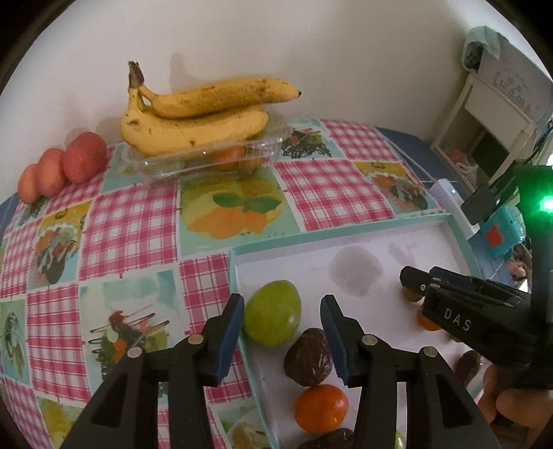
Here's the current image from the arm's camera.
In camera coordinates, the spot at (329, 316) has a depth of 9 centimetres.
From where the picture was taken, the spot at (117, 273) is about 16 centimetres away.
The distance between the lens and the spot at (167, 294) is 16 centimetres.
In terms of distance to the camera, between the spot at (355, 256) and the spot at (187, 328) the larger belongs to the spot at (355, 256).
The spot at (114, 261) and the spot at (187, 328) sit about 10 centimetres from each other.
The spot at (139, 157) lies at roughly 17 centimetres from the camera.
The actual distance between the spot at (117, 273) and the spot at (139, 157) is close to 12 centimetres.
